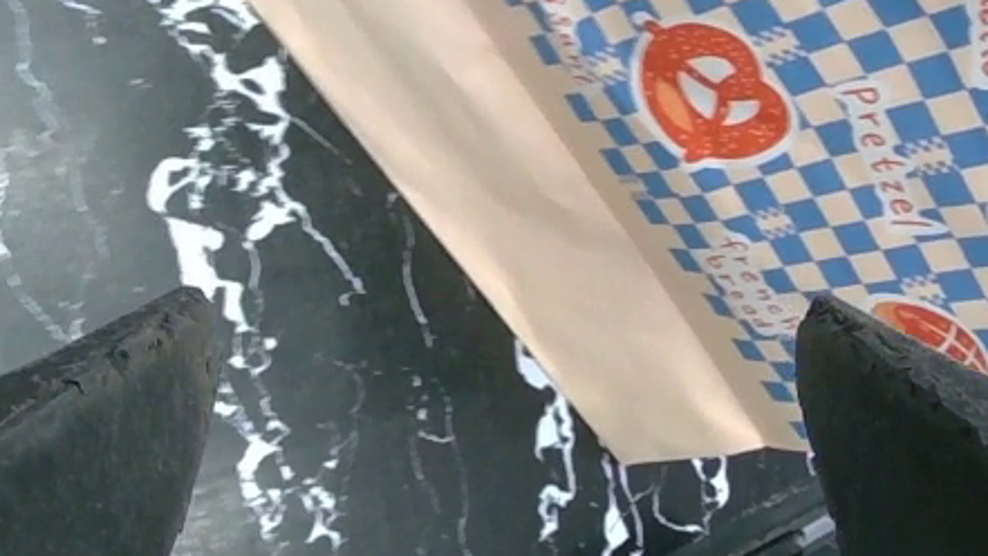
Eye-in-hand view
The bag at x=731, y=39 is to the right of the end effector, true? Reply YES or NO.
YES

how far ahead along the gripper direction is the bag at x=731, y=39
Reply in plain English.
To be level with the bag at x=731, y=39, the gripper must still advance 12.9 cm.

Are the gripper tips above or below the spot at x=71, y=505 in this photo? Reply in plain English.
In the photo, the gripper tips are above the spot at x=71, y=505.

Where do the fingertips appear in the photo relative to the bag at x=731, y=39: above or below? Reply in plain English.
The fingertips appear below the bag at x=731, y=39 in the photo.

